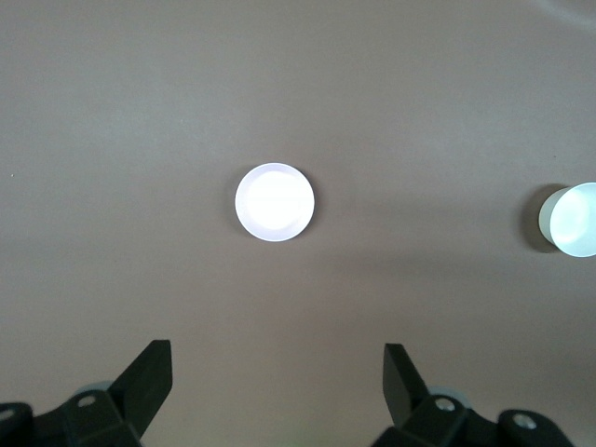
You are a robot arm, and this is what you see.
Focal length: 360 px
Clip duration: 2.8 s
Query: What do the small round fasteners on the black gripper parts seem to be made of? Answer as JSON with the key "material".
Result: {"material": "metal"}
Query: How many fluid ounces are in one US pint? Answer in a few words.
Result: 16 US fluid ounces
Query: narrower than 200 millimetres, the object seen at column 275, row 201? Return a boolean.
Result: true
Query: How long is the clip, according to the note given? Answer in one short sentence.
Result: The clip is 2.8 seconds long.
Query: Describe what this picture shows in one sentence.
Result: Two pale, round objects sit on a plain greyish surface, with a black two-fingered gripper visible along the bottom edge.
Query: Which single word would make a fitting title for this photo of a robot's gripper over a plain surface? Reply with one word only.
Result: Reaching
Query: What's the 3D distance the white bowl seen at column 573, row 219 to the object seen at column 275, row 201? Tell me briefly.
Result: ~476 millimetres
